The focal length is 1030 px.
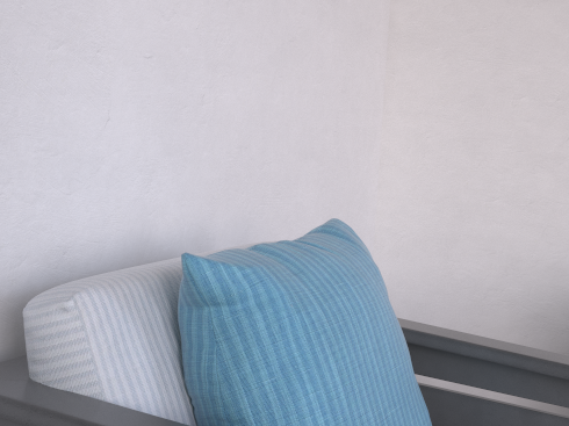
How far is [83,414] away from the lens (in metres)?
1.21

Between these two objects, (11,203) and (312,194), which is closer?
(11,203)

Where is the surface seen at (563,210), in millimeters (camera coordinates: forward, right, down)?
(2920, 804, -5)

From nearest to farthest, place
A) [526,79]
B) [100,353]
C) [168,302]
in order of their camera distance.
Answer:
[100,353]
[168,302]
[526,79]

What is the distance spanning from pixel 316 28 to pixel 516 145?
0.80 metres

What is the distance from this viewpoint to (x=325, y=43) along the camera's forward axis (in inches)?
101

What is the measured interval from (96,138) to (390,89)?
5.25 ft

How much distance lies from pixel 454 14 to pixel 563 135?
0.48m

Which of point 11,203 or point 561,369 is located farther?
point 561,369

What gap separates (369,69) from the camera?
9.61 feet

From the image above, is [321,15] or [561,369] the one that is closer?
[561,369]

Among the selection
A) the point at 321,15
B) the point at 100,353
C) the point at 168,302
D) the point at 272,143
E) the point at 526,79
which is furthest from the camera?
the point at 526,79

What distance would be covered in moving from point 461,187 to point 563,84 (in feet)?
1.40

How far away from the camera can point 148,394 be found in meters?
1.32

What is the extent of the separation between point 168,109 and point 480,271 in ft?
4.82

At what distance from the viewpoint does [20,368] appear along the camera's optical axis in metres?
1.35

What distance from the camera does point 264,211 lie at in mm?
2293

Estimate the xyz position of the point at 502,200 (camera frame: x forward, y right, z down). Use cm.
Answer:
(298, 64, -4)

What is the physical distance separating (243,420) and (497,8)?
197 cm

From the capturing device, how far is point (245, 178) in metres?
2.18

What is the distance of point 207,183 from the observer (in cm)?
201

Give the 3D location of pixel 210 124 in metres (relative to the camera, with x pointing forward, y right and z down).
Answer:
(1.99, -0.14, -0.17)

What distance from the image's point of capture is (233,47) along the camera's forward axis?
6.74 ft
